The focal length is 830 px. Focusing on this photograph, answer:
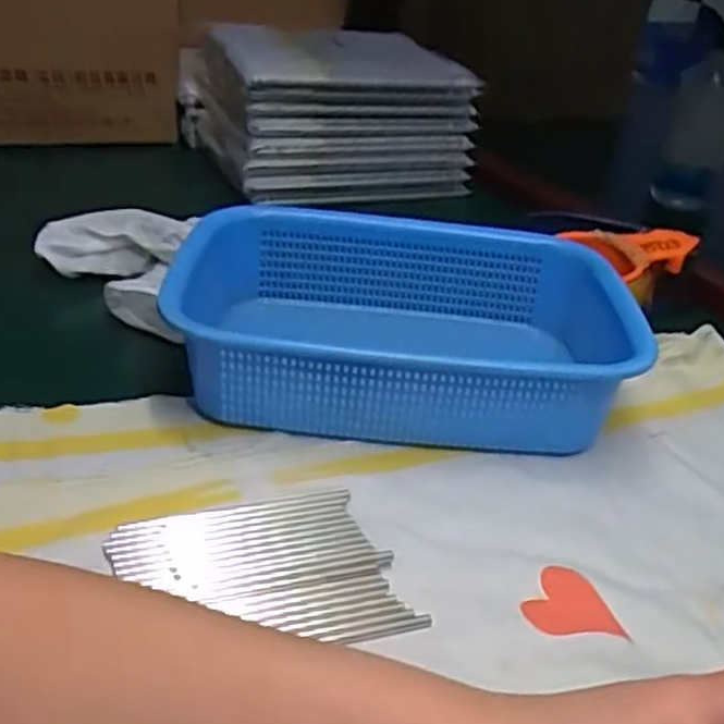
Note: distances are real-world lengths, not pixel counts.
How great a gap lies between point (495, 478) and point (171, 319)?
0.201m

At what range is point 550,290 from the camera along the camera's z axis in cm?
61.8

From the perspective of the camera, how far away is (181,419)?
0.496 metres

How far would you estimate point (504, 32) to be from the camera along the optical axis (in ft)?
3.395

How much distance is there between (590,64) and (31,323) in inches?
29.16

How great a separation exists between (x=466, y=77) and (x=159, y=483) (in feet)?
1.847

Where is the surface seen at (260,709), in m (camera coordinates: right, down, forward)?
(-0.032, 0.110, 0.261)

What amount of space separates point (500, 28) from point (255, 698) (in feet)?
3.144

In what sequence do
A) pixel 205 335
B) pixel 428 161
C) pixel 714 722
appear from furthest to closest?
pixel 428 161 > pixel 205 335 > pixel 714 722

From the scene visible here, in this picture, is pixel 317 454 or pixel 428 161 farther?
pixel 428 161

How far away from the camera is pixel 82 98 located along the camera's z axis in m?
0.895

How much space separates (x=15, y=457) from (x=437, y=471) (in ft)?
0.761

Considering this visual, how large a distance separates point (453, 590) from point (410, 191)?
55.8cm

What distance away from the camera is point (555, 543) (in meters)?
0.425

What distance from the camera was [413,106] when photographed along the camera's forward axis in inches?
33.00

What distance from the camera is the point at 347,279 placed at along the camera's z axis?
24.80 inches

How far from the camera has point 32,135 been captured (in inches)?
34.96

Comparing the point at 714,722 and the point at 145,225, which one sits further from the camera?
the point at 145,225

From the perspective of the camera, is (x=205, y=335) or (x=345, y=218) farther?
(x=345, y=218)

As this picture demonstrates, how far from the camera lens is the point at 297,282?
62.8 cm

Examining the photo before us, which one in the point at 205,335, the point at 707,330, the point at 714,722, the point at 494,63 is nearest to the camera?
the point at 714,722

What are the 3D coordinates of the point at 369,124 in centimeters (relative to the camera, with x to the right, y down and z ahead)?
(0.8, -23.5, 82.9)

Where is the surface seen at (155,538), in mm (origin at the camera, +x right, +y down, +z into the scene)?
(-101, 86, 404)
